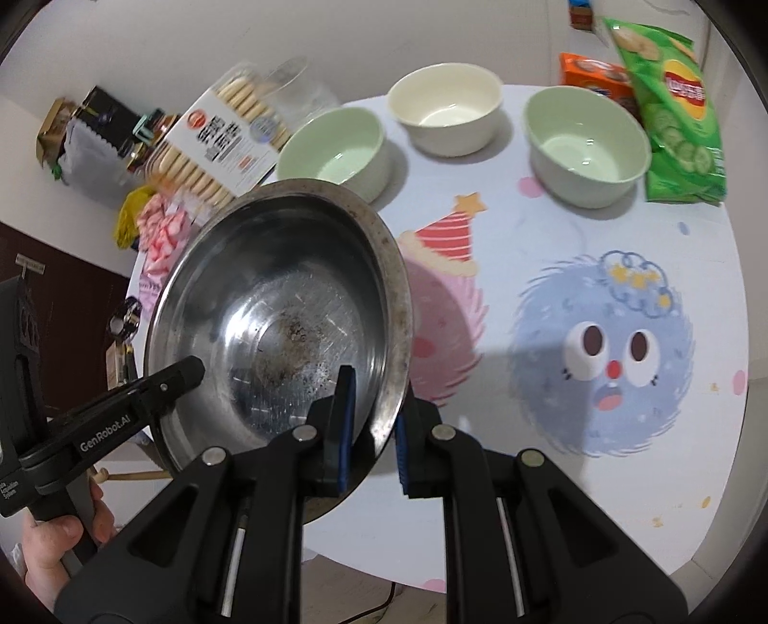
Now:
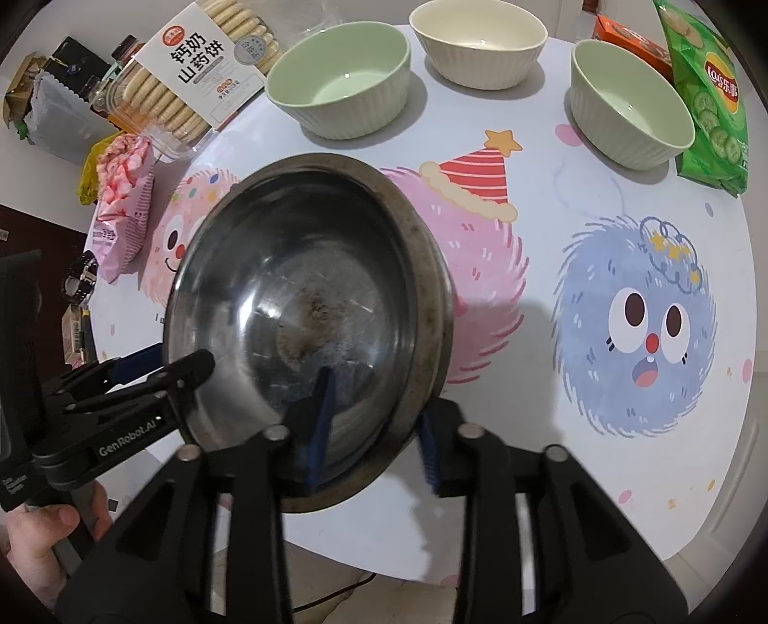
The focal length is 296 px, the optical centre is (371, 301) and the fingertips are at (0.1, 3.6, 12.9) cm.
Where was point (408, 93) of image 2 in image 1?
[391, 169]
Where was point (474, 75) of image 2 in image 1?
[446, 145]
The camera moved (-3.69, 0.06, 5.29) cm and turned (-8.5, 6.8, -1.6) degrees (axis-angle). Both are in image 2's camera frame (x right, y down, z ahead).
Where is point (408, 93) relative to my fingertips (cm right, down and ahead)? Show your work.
Same point in image 1: (391, 169)
Lens distortion: too large to triangulate
Estimated depth ≈ 20.8 cm
Right of the camera ≈ 3.1 cm
Down from the camera ≈ -17.9 cm
Offset = (right, down, depth) - fingertips = (3.1, -17.9, 20.8) - (0.1, 3.6, 12.9) = (3.0, -21.5, 7.9) cm
If I closed now, would that point be between the fingertips? no
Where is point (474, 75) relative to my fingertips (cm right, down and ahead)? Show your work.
Same point in image 1: (446, 145)
Lens distortion: too large to triangulate
Estimated depth ≈ 16.9 cm
Right of the camera ≈ 8.0 cm
Down from the camera ≈ -17.6 cm
Offset = (right, down, depth) - fingertips = (8.0, -17.6, 16.9) - (0.1, 3.6, 12.9) = (7.9, -21.2, 4.0) cm
If I closed now, would that point be between the fingertips? no
